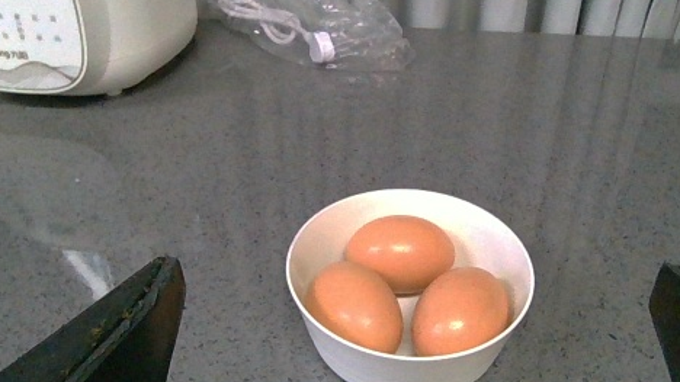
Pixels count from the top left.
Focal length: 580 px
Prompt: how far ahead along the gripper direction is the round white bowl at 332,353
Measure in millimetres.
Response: Approx. 101 mm.

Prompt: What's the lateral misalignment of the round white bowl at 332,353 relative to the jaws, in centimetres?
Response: Left: 2.1 cm.

